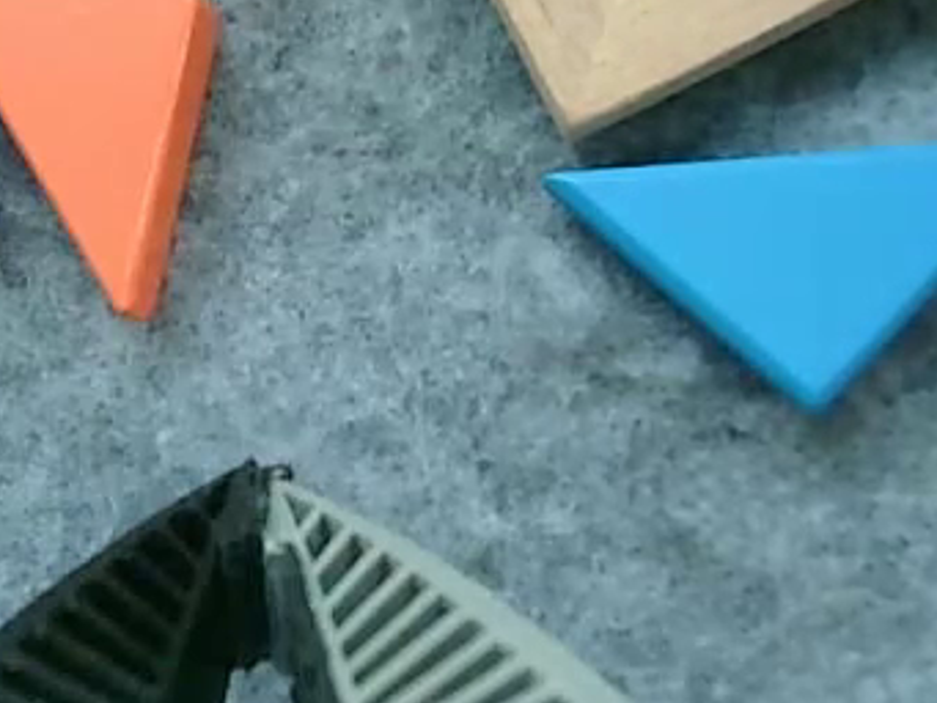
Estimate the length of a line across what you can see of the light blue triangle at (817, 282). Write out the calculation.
Physical size ≈ 2.3 cm
Endpoints: (808, 151), (827, 405)
Apparent size = √((827 - 808)² + (405 - 151)²) = 255 px
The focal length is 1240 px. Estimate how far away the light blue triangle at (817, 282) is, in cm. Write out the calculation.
Depth = focal length · physical size / apparent size = 1240 · 2.3 / 255 = 11.2 cm
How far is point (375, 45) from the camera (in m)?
0.130
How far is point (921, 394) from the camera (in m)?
0.118
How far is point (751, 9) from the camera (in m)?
0.118
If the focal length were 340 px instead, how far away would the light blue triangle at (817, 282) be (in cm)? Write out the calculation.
Depth = focal length · physical size / apparent size = 340 · 2.3 / 255 = 3.1 cm
